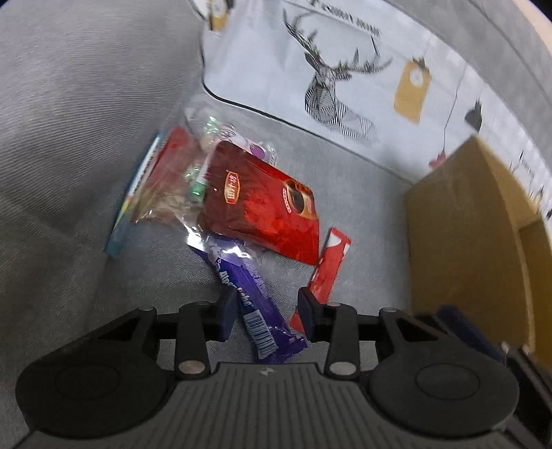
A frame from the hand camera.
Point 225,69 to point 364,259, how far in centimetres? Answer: Estimated: 26.8 centimetres.
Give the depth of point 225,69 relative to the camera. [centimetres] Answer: It's roughly 26.2 centimetres from the lens.
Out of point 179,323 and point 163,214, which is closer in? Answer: It's point 179,323.
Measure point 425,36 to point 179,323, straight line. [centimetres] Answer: About 52.4 centimetres.
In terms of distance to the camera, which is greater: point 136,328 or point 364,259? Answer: That would be point 364,259.
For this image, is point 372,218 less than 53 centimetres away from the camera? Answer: Yes
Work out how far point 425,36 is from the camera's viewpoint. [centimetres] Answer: Approximately 28.9 centimetres.
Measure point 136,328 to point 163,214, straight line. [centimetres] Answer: They're about 11.7 centimetres apart.
